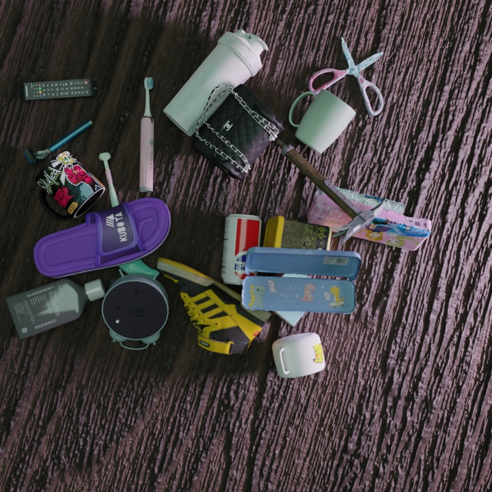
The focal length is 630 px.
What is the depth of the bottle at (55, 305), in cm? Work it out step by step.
Edge pixels: (11, 319), (103, 287)
Physical size across the view ≈ 18.4 cm
Apparent size = √((103 − 11)² + (319 − 287)²) = 97 px
Depth = focal length × physical size ÷ apparent size = 630 × 18.4 ÷ 97 = 119.5 cm
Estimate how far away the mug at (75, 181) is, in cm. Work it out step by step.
Edge pixels: (44, 168), (87, 210)
Physical size across the view ≈ 11.4 cm
Apparent size = √((87 − 44)² + (210 − 168)²) = 60 px
Depth = focal length × physical size ÷ apparent size = 630 × 11.4 ÷ 60 = 119.7 cm
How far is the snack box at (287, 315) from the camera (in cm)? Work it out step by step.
Edge pixels: (300, 274), (290, 325)
Physical size across the view ≈ 10.0 cm
Apparent size = √((300 − 290)² + (325 − 274)²) = 52 px
Depth = focal length × physical size ÷ apparent size = 630 × 10.0 ÷ 52 = 121.2 cm
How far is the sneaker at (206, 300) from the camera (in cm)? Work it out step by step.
Edge pixels: (157, 266), (261, 330)
Physical size across the view ≈ 23.2 cm
Apparent size = √((261 − 157)² + (330 − 266)²) = 122 px
Depth = focal length × physical size ÷ apparent size = 630 × 23.2 ÷ 122 = 119.8 cm
